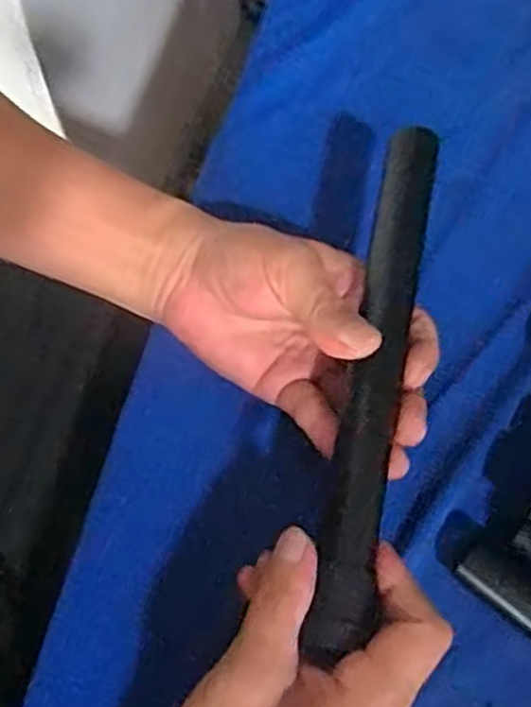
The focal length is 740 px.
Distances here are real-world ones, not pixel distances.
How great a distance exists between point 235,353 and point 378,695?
0.584 feet

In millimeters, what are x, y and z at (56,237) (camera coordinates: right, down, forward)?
(-103, -55, 369)

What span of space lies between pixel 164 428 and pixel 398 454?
146 mm

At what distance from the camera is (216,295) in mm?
361

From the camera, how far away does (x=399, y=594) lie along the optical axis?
275 mm

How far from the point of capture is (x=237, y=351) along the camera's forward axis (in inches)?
14.41

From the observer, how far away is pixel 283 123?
484 mm

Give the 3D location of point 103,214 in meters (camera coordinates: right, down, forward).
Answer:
(-0.079, -0.065, 0.366)

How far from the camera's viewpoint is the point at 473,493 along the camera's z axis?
0.364 m

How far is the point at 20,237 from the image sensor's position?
0.370m

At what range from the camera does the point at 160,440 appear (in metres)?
0.404

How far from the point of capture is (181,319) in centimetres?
37.2

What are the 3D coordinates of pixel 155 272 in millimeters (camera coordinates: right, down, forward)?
(-55, -38, 370)

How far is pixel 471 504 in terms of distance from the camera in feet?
1.185
